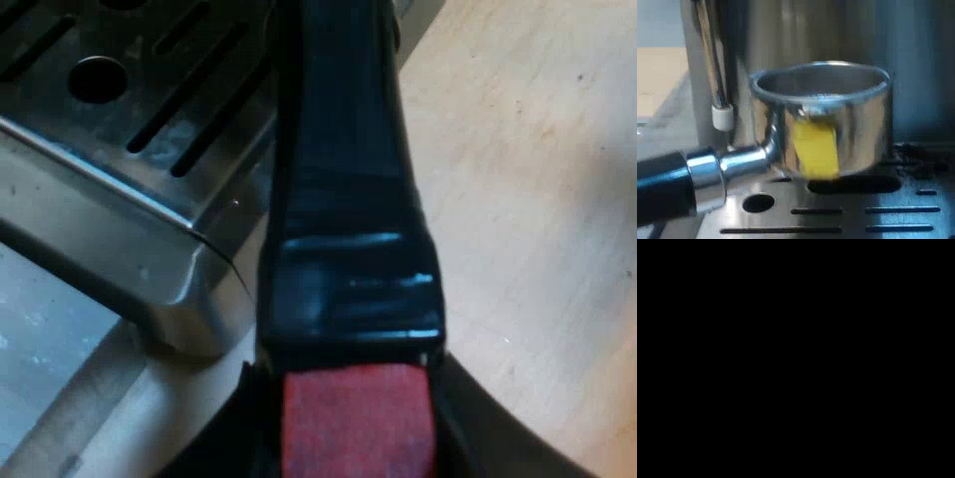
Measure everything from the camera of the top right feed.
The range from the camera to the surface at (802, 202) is 0.31 metres.
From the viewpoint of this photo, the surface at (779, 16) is 0.32 metres away.
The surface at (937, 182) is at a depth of 0.31 metres.
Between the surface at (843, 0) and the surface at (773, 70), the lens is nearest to the surface at (773, 70).
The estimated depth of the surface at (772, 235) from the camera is 0.28 metres.
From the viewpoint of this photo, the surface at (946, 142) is 0.35 metres away.
